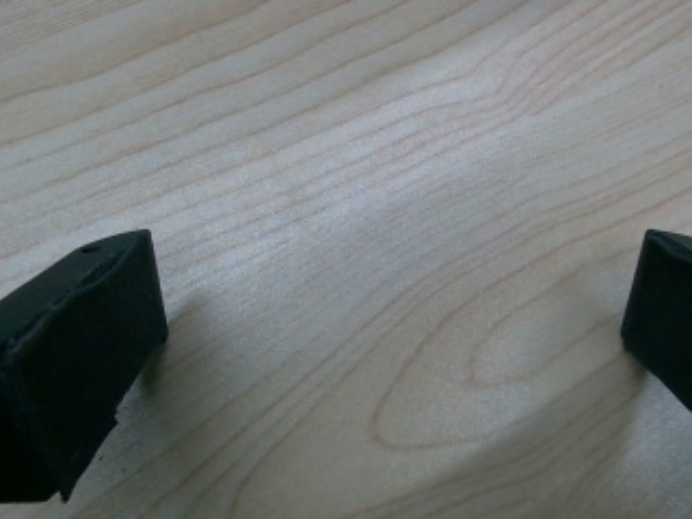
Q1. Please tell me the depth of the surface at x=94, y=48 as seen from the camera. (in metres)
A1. approx. 0.135 metres

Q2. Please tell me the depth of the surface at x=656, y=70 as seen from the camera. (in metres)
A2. approx. 0.131 metres

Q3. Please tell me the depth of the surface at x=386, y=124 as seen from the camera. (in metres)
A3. approx. 0.124 metres

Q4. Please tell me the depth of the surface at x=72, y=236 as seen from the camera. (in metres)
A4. approx. 0.112 metres

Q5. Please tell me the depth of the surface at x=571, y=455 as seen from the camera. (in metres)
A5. approx. 0.092 metres

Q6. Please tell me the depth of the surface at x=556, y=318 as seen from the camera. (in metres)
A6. approx. 0.103 metres

